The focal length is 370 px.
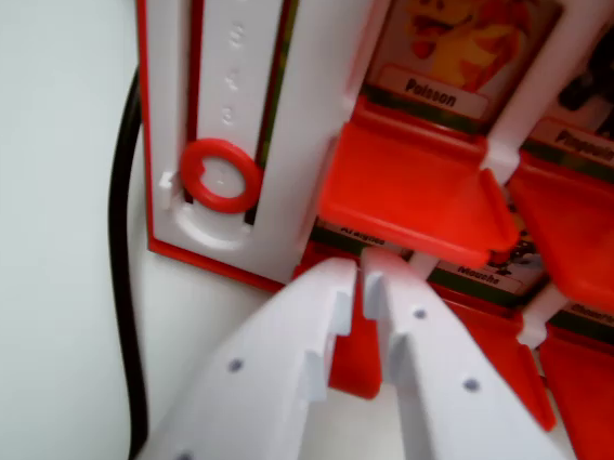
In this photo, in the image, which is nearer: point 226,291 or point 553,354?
point 553,354

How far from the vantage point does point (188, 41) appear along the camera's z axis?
7.0 cm

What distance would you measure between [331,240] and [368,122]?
0.038m

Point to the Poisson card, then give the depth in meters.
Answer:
[461,36], 0.062 meters

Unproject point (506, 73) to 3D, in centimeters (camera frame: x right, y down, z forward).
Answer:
(3.5, -2.8, 6.4)

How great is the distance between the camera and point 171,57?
6.9cm

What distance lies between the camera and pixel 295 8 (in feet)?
0.207

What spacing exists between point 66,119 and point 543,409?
0.487 feet

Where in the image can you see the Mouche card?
(478, 275)

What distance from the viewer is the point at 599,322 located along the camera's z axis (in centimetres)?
9.5

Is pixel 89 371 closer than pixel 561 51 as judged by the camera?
No

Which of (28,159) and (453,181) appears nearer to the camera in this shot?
(453,181)

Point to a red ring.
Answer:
[220,174]

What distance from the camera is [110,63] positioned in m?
0.122

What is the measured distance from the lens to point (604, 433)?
7.4cm

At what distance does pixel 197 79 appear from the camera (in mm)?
75

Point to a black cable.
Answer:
(128, 297)

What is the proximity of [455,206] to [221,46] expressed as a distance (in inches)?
1.95

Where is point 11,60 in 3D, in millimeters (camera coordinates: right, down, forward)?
(-95, -55, 122)

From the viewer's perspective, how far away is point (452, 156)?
2.64 inches

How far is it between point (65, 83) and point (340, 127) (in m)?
0.101
